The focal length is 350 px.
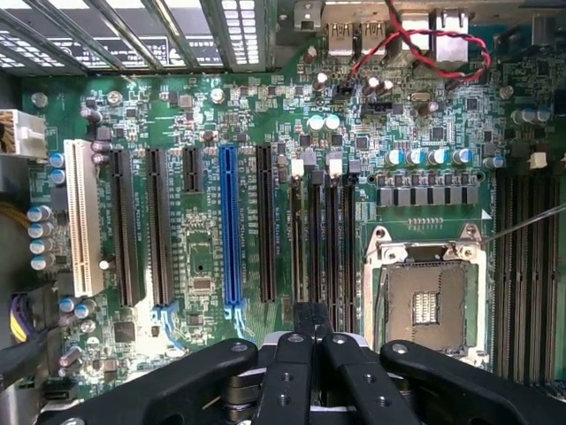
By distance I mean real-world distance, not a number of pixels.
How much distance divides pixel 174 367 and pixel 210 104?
0.15 meters

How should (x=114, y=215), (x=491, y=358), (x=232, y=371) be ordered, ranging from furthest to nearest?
(x=491, y=358) → (x=114, y=215) → (x=232, y=371)

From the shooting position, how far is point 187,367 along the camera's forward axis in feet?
0.30

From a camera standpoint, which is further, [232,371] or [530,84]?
[530,84]

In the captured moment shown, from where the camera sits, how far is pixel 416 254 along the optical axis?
0.21m

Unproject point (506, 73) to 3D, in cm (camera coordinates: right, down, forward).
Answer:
(13.5, -8.6, 20.7)

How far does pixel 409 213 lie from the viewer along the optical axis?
0.690 ft

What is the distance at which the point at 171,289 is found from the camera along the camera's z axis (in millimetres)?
205

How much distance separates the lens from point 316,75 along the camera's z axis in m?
0.20

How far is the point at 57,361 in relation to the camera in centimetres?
20.3

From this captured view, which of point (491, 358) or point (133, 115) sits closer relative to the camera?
point (133, 115)

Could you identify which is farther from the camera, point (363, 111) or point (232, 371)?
point (363, 111)

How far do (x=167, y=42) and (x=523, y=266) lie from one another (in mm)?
253

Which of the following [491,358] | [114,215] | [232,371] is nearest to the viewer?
[232,371]

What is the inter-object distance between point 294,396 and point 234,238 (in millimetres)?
129

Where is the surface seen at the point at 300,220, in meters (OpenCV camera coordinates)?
(0.011, 0.003, 0.206)

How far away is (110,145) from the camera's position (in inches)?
7.78

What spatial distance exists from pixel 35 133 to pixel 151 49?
0.259 ft

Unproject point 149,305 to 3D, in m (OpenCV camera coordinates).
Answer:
(-0.080, 0.053, 0.208)

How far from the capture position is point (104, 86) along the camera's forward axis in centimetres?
19.8

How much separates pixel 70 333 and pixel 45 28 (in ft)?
0.54

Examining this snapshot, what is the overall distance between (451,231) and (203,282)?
0.504 ft

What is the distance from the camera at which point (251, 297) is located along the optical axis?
211 mm
